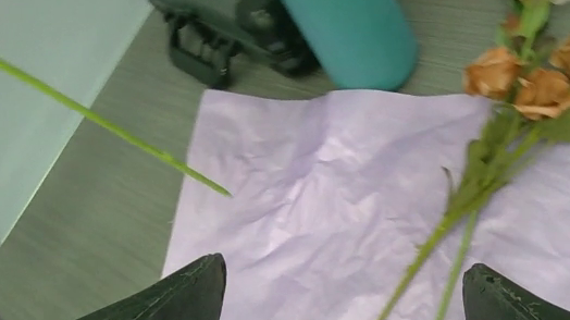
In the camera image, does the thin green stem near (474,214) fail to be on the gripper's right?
no

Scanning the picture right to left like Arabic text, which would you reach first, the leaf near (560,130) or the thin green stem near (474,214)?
the leaf

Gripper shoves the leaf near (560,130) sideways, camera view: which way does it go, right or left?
right

